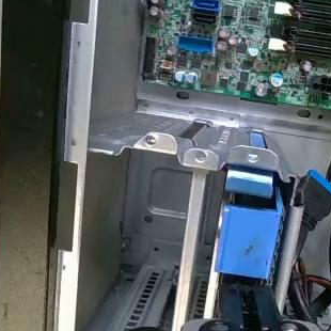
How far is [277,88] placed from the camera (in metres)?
0.275

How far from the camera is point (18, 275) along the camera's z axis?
0.154 meters

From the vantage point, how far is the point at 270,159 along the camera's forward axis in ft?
0.492

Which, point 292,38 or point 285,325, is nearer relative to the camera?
point 285,325

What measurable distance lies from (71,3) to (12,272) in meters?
0.093

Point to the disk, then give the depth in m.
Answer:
(249, 236), 0.152 m

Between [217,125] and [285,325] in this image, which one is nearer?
[285,325]

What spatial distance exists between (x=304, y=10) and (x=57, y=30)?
0.591 feet

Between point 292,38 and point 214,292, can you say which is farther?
point 292,38

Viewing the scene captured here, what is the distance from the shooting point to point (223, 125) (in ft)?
0.937

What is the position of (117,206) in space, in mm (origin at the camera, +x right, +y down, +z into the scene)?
(-32, 29, 297)

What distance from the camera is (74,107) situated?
0.144m

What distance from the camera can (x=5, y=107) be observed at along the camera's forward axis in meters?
0.142

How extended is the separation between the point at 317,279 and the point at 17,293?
218 mm

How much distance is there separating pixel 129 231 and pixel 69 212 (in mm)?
179

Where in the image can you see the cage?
(153, 200)

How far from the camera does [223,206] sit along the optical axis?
15.3 cm

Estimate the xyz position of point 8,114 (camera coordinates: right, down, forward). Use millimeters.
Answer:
(-50, -16, 142)

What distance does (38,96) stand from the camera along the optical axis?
0.458ft
